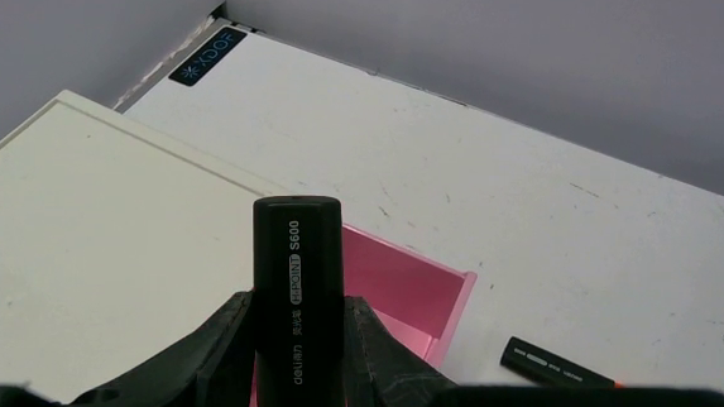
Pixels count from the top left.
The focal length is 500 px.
Q1. How far would my fingertips travel in a straight line to get to the green-capped black marker @ (x=297, y=300)? Tell me briefly.
A1. Approximately 1.3 cm.

